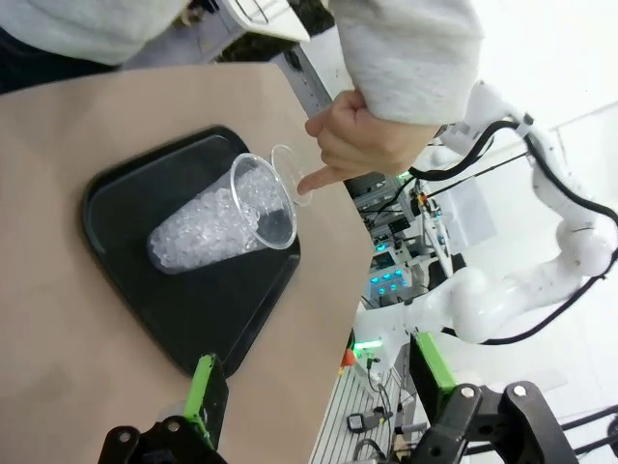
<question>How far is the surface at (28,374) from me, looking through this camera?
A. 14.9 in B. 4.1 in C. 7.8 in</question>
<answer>C. 7.8 in</answer>
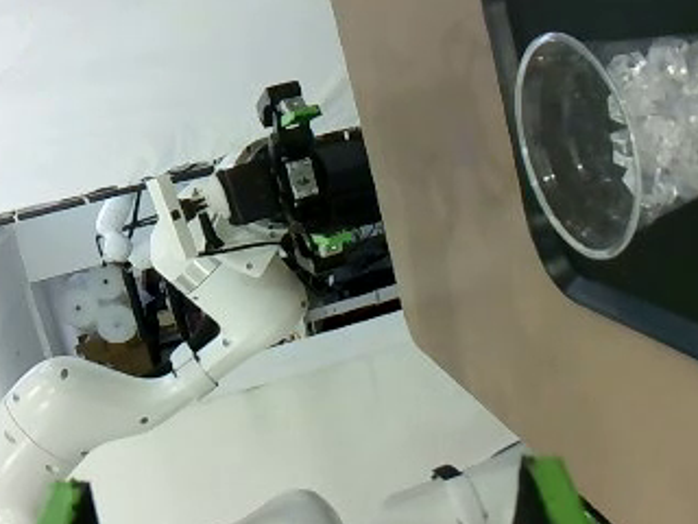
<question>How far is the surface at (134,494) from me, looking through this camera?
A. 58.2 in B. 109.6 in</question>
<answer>A. 58.2 in</answer>
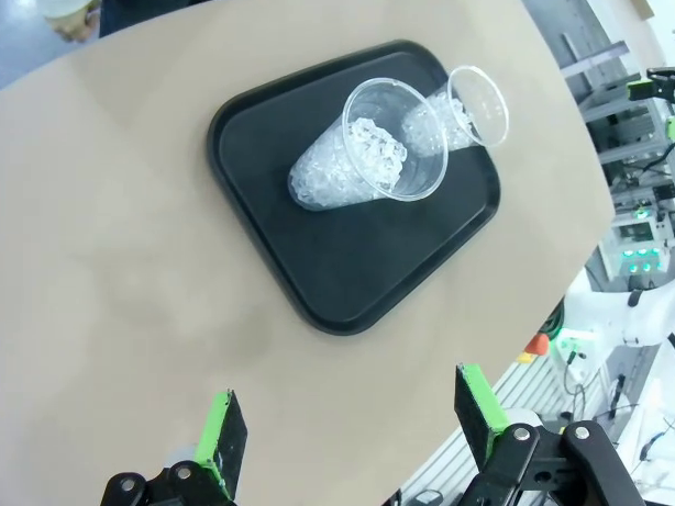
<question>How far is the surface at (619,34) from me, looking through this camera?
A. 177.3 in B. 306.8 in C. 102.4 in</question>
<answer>C. 102.4 in</answer>
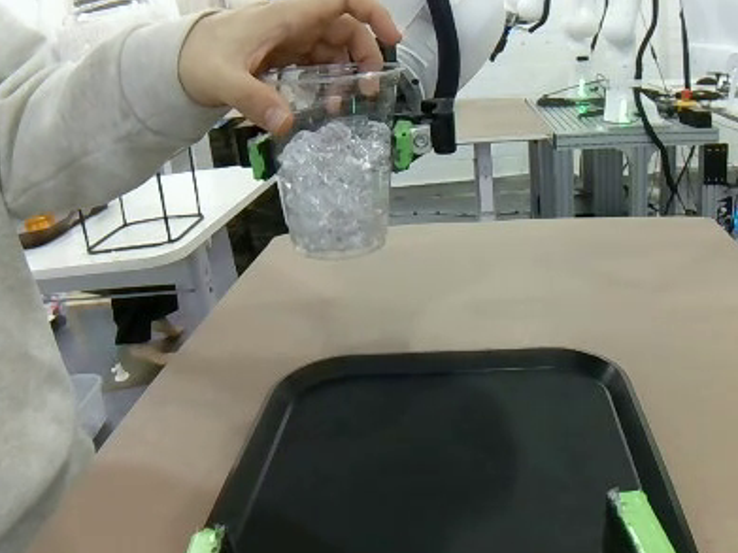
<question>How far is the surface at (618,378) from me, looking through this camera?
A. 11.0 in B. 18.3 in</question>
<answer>B. 18.3 in</answer>
